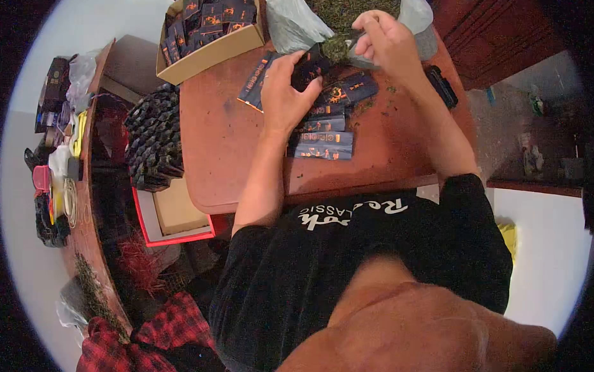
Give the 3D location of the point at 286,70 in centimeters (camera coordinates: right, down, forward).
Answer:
(-1.7, -17.6, 26.3)

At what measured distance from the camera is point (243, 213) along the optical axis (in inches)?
14.46

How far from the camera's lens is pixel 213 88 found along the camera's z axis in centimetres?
40.1

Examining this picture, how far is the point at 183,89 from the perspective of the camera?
420 millimetres

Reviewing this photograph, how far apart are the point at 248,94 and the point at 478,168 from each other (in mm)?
498

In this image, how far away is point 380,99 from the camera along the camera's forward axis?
36.4cm

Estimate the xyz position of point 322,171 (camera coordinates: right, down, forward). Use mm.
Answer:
(52, -30, 392)

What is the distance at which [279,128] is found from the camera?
0.985 ft

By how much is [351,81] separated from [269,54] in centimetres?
18.9

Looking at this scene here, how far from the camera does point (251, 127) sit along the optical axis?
397 millimetres

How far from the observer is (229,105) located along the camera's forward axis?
397 millimetres

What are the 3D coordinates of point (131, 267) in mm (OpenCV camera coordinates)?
(-873, 431, 687)

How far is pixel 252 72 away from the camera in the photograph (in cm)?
37.7

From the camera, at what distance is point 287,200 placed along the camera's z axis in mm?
415

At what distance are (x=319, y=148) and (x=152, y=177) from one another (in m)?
0.540
